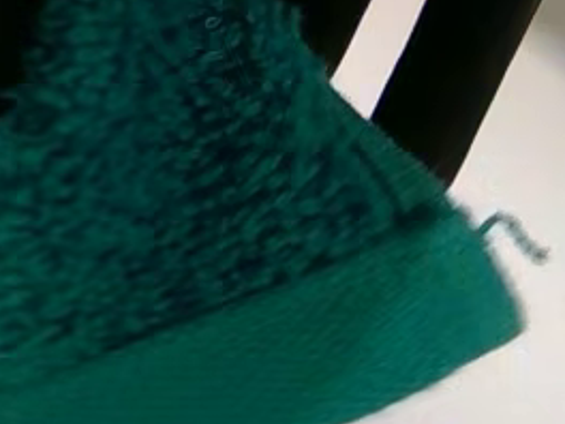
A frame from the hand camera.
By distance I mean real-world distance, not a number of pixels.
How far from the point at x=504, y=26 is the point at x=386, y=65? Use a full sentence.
Measured point to point, the point at x=386, y=65 and the point at x=504, y=26 are 39.7 centimeters apart.
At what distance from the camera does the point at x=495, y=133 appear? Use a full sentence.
Seen from the camera, the point at x=495, y=133 lies at a depth of 54.7 centimeters.
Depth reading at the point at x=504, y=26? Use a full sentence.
The distance between the lens and the point at x=504, y=26 is 14.2 centimeters.
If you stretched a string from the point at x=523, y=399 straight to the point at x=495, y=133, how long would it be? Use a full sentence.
The real-world distance between the point at x=523, y=399 and the point at x=495, y=133 is approximately 20.7 centimeters.
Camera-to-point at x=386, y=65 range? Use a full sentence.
The estimated depth of the point at x=386, y=65 from the camera is 53.3 centimeters.
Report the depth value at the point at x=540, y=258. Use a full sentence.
From the viewpoint of this photo, the point at x=540, y=258 is 44.9 centimeters away.
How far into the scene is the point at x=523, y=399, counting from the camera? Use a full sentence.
The point at x=523, y=399 appears at a camera distance of 38.8 centimeters.
